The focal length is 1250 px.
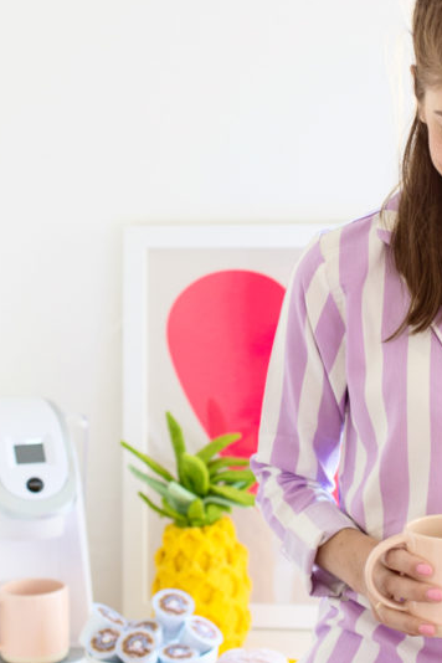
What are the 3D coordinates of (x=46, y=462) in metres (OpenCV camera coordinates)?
(-0.21, 0.16, 1.54)

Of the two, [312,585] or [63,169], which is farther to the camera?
[63,169]

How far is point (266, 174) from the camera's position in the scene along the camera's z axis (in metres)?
1.70

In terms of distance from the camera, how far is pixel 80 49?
1.72m

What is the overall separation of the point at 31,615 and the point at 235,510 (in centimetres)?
34

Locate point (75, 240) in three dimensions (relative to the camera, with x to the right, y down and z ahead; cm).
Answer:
(-20, -13, 175)

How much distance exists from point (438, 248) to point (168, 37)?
2.47 feet

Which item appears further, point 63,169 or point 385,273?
point 63,169

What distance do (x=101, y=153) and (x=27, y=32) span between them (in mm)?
193

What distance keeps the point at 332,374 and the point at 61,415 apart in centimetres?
56

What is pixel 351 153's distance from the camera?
168 cm

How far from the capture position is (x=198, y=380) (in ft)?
5.64

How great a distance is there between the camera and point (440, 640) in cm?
104

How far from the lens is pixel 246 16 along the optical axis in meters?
1.68

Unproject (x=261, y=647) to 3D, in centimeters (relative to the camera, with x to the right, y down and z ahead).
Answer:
(5, 40, 162)

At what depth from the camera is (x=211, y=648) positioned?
1.44 metres

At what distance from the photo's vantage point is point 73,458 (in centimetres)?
156

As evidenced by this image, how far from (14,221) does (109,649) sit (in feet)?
2.06

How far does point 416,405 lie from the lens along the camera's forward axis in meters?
1.05

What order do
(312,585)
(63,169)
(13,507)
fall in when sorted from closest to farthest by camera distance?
1. (312,585)
2. (13,507)
3. (63,169)

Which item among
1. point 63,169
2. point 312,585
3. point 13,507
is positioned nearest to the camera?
point 312,585

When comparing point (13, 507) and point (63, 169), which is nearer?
point (13, 507)

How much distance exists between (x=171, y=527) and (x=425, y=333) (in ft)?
2.15
